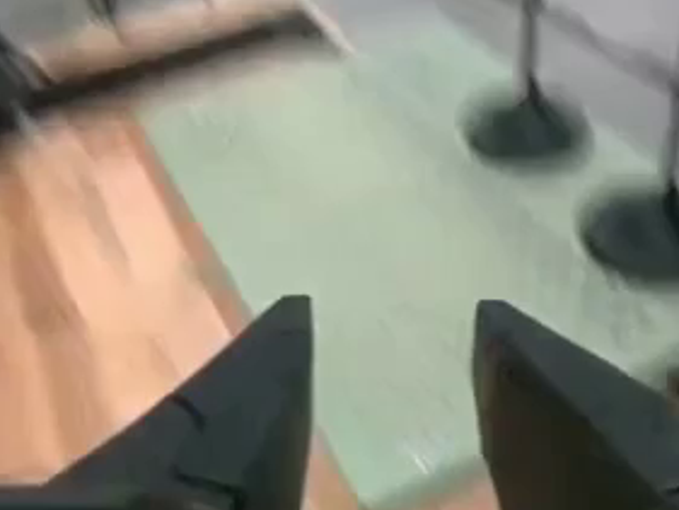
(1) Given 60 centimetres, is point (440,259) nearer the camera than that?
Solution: yes
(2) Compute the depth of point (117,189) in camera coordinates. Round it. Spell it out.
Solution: sixty-nine centimetres
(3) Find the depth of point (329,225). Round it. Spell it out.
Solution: forty centimetres
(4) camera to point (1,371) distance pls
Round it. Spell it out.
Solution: fifty-four centimetres
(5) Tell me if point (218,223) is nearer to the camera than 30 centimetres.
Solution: no
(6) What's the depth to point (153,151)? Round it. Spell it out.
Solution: forty-six centimetres
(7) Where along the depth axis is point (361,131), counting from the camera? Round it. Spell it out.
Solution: forty-six centimetres
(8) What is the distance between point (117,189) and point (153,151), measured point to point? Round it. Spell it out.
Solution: twenty-four centimetres
